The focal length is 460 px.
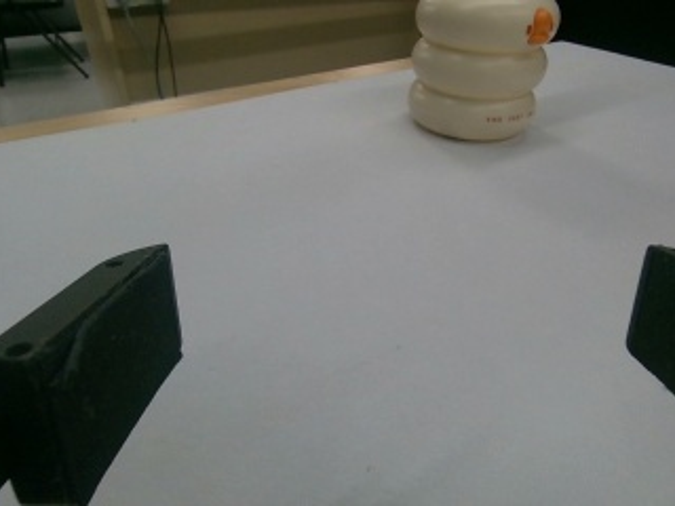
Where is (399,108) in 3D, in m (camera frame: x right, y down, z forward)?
(0.056, -0.131, 0.412)

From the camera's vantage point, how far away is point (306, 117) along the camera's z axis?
0.39 meters

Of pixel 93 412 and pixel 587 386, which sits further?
pixel 587 386

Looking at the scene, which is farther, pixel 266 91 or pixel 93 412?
pixel 266 91

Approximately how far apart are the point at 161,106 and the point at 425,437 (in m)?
0.43

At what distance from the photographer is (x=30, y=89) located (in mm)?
2586

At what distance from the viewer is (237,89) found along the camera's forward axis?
50.8 cm

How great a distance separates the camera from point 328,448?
15.1 centimetres

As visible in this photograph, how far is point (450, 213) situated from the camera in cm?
26.8

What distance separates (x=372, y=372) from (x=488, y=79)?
0.24m

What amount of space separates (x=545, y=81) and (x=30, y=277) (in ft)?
1.65

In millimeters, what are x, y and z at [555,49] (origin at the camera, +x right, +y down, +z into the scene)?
(293, -273, 601)

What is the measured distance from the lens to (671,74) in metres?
0.51

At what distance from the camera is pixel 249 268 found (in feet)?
0.74

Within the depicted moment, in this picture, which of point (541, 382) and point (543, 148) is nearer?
point (541, 382)

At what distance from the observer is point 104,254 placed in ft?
0.76

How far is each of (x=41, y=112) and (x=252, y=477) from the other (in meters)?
2.71

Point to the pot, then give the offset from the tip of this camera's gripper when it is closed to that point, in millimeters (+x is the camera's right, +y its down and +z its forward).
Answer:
[481, 66], offset (87, -133, 205)
